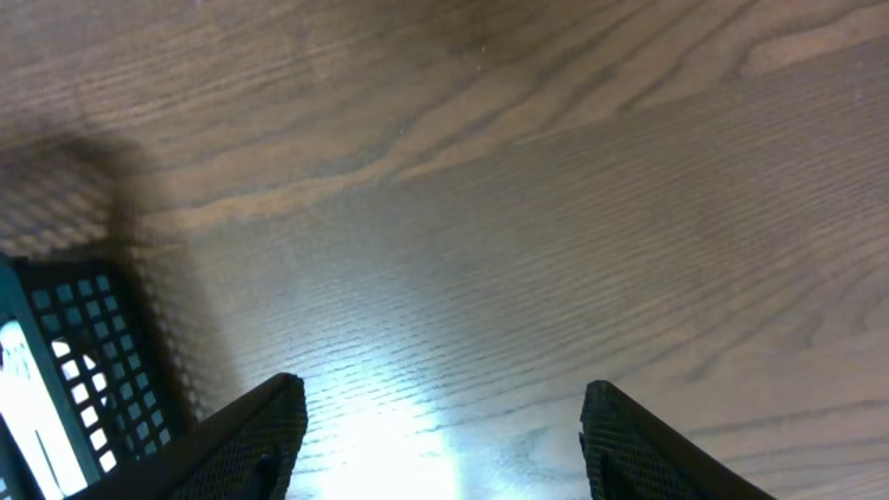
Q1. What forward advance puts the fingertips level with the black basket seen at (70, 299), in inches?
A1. 4.8 in

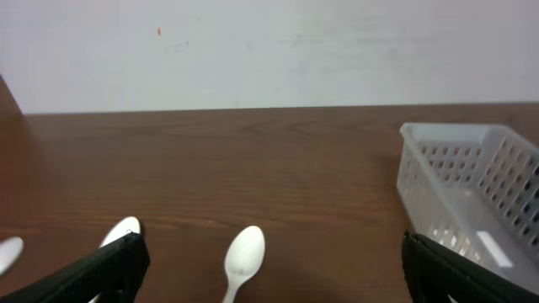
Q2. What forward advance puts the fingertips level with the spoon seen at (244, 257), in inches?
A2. 5.2 in

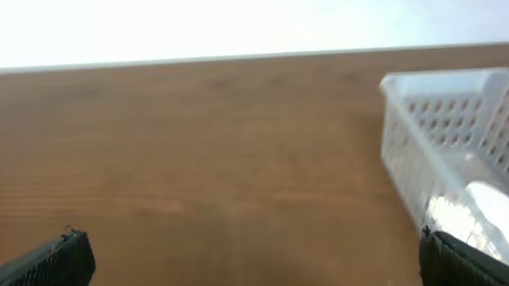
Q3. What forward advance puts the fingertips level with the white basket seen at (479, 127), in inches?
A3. 9.8 in

